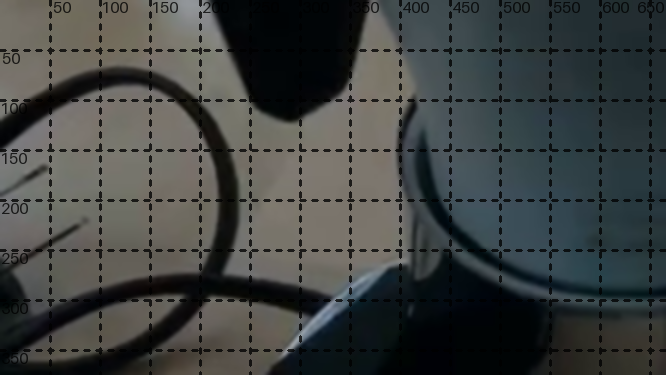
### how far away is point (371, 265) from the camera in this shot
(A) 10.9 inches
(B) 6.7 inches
B

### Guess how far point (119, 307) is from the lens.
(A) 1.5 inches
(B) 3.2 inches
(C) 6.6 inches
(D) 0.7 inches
C

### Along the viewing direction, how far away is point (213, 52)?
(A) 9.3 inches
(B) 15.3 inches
A

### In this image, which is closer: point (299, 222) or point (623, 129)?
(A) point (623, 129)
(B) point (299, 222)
A

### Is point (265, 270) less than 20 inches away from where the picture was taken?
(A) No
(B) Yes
B

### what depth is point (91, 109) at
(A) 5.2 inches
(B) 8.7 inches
B

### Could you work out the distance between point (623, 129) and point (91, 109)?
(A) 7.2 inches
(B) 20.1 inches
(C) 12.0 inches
A

